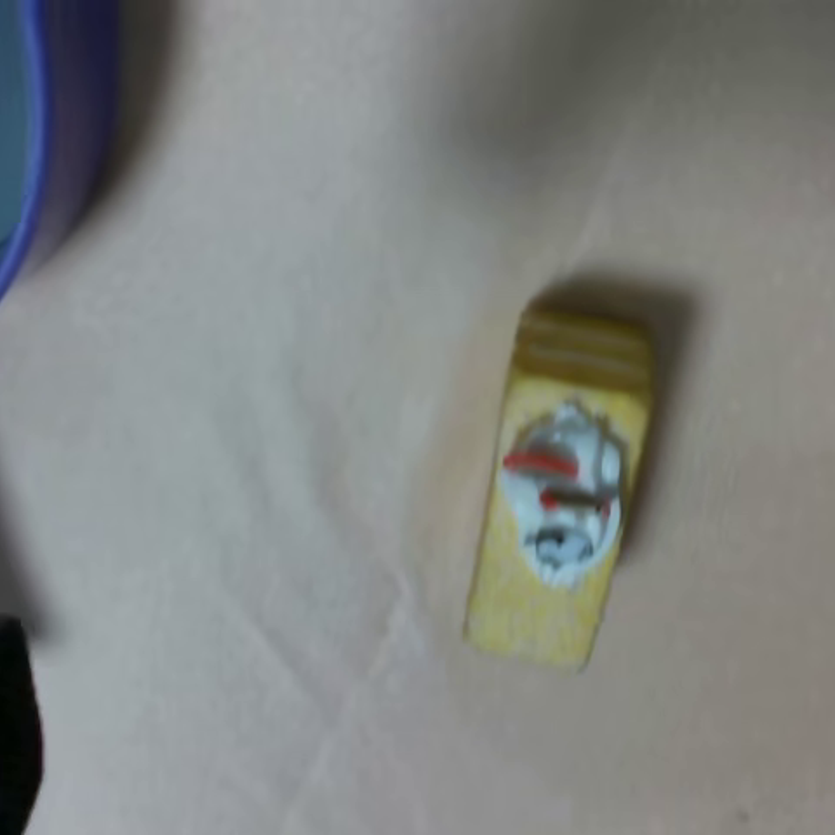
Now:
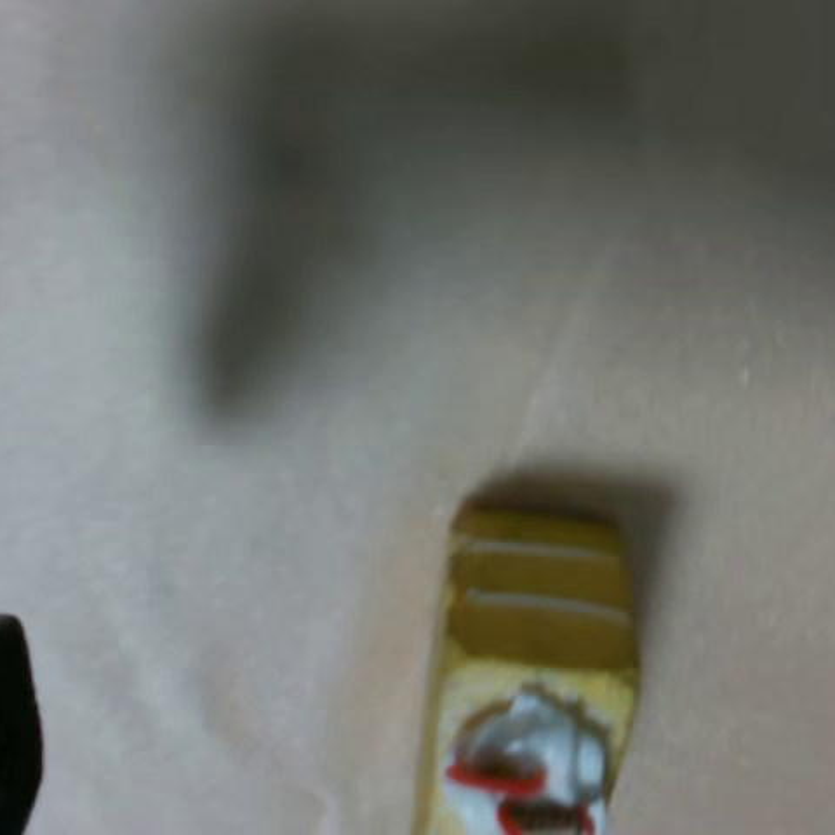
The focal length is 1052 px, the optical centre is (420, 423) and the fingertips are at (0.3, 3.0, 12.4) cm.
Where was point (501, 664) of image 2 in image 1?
[549, 382]
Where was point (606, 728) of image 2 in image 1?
[624, 443]
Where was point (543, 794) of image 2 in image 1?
[574, 481]
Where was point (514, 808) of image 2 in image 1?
[553, 493]
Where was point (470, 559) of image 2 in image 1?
[532, 331]
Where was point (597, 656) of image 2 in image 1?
[621, 383]
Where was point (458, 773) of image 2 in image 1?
[512, 461]
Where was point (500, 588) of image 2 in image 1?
[553, 347]
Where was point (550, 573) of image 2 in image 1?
[592, 344]
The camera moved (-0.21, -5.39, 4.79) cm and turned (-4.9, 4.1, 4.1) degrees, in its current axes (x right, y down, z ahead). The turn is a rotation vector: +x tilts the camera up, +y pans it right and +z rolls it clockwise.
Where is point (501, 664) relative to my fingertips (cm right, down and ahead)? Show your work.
Match in image 1: (549, 382)
Lens distortion: small
Without the rotation = (549, 382) rotated by (4.9, -4.1, -4.1) degrees = (467, 285)
Parallax in y = 285 - 664 = -379 px
Pixels from centre = 285 - 423 = -138 px
Depth = (focal length * move down - pixels from centre * move ahead) / parallax = (1052 * (-5.39) - (-138) * 4.79) / (-379) = (-5670.28 - (-661.02)) / (-379) = -5009.26 / (-379) = 13.2 cm
Right of the camera = (x - centre x) * depth / focal length = (501 - 420) * 13.2 / 1052 = 1.0 cm
Down from the camera = (y - centre y) * depth / focal length = (664 - 423) * 13.2 / 1052 = 3.0 cm
Offset = (right, down, depth) - fingertips = (1.0, 3.0, 13.2) - (0.3, 3.0, 12.4) = (0.7, 0.0, 0.8) cm
Between the fingers? maybe
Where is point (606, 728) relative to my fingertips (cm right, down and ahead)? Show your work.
Match in image 1: (624, 443)
Lens distortion: small
Without the rotation = (624, 443) rotated by (4.9, -4.1, -4.1) degrees = (545, 341)
Parallax in y = 341 - 728 = -387 px
Pixels from centre = 341 - 423 = -82 px
Depth = (focal length * move down - pixels from centre * move ahead) / parallax = (1052 * (-5.39) - (-82) * 4.79) / (-387) = (-5670.28 - (-392.78)) / (-387) = -5277.5 / (-387) = 13.6 cm
Right of the camera = (x - centre x) * depth / focal length = (606 - 420) * 13.6 / 1052 = 2.4 cm
Down from the camera = (y - centre y) * depth / focal length = (728 - 423) * 13.6 / 1052 = 3.9 cm
Offset = (right, down, depth) - fingertips = (2.4, 3.9, 13.6) - (0.3, 3.0, 12.4) = (2.1, 0.9, 1.2) cm
Between the fingers? maybe
